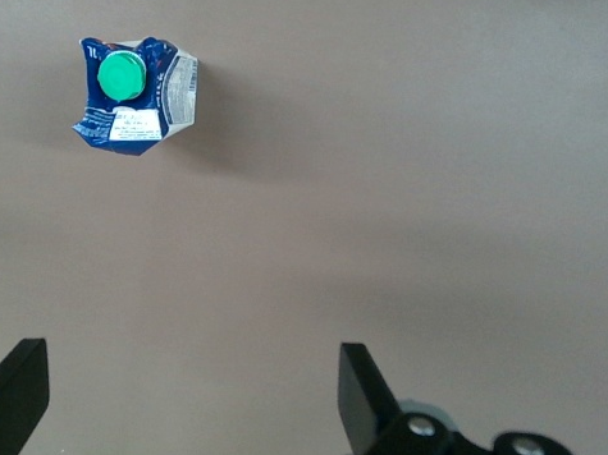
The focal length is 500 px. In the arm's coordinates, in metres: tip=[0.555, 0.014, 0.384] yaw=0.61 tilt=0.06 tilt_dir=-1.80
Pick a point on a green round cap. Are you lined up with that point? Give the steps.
Green round cap: pixel (120, 76)
Spot straight below the gripper: (232, 174)
Offset right in the picture ~ -0.068 m
Offset up in the picture ~ 0.100 m
Picture right, in the arm's axes = (cos(yaw), sin(yaw)) = (cos(0.61), sin(0.61)) = (0.820, 0.573)
Picture up, in the arm's axes = (-sin(yaw), cos(yaw)) = (-0.573, 0.820)
Move = offset right * picture right + offset up * picture up = -0.068 * (0.820, 0.573) + 0.100 * (-0.573, 0.820) = (-0.113, 0.043) m
Target = tip + move = (0.555, 0.014) + (-0.113, 0.043) = (0.442, 0.057) m
Distance to move = sqrt((-0.113)**2 + 0.043**2) = 0.121 m
Lined up (within 0.02 m)? 0.121 >= 0.02, so no
